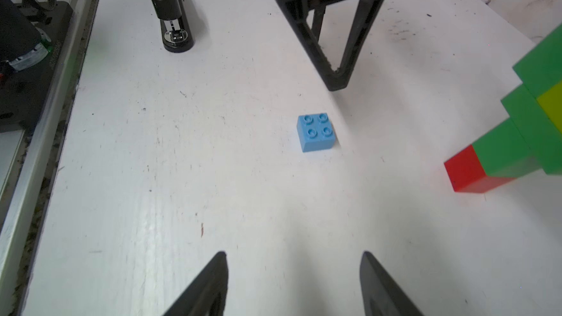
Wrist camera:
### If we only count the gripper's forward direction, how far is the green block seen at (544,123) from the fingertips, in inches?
3.1 in

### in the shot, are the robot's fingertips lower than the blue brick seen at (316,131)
yes

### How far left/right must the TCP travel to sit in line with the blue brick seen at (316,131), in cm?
right 2.6 cm

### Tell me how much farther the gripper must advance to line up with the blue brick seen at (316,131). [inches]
5.5 in

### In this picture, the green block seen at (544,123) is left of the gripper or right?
right

